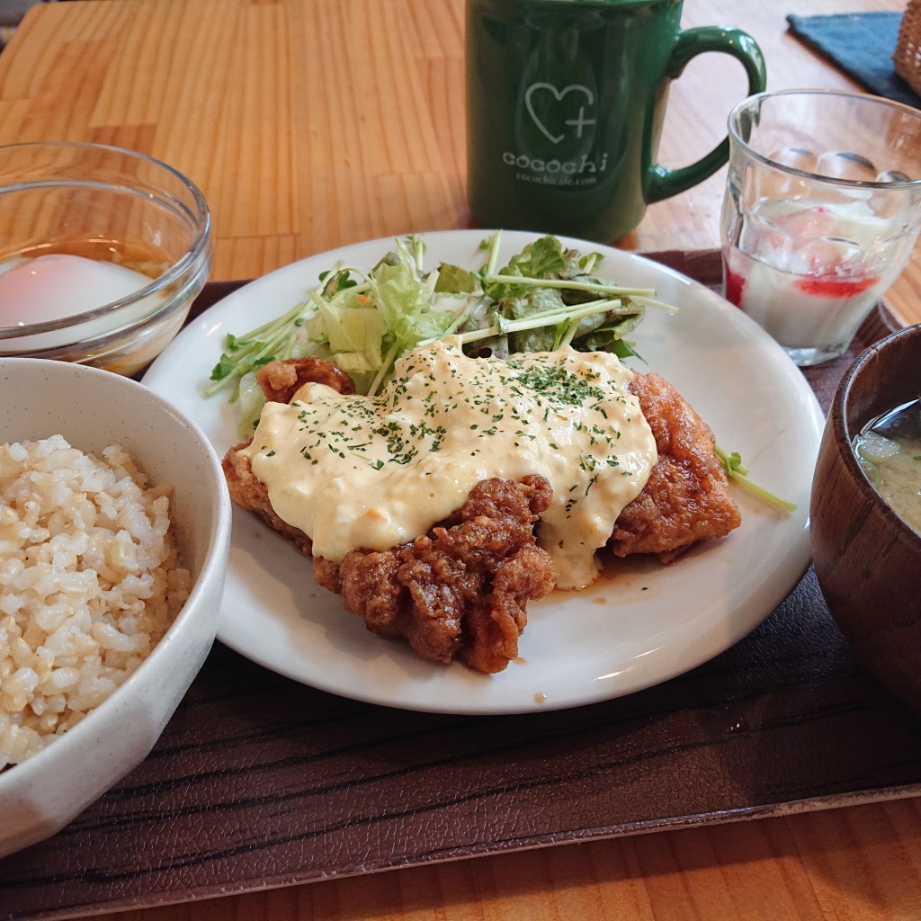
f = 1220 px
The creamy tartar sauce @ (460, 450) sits 396 millimetres from the camera.
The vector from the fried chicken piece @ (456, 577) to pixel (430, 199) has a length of 291 millimetres.
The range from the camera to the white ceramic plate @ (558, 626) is 382 millimetres.
